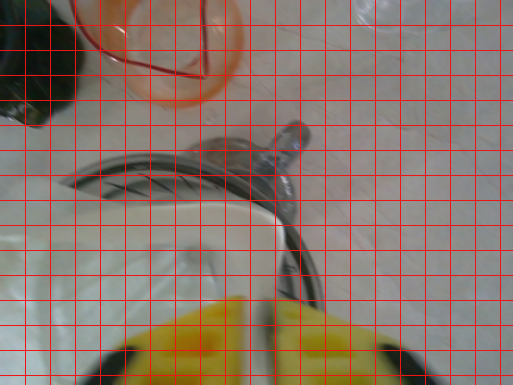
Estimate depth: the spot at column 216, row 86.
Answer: 25.5 cm
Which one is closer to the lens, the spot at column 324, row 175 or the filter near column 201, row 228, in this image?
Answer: the filter near column 201, row 228
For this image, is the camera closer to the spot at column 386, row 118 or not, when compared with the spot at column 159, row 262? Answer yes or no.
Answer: no
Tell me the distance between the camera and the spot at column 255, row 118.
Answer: 25.8 cm
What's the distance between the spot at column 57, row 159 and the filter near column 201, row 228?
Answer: 23.5 cm
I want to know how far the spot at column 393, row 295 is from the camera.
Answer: 27.8 cm
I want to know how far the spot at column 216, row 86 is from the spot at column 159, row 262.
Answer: 18.0 cm
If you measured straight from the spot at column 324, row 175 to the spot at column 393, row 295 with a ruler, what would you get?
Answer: 12.6 cm
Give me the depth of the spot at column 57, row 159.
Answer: 26.7 cm
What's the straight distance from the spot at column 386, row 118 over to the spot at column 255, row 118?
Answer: 10.7 cm
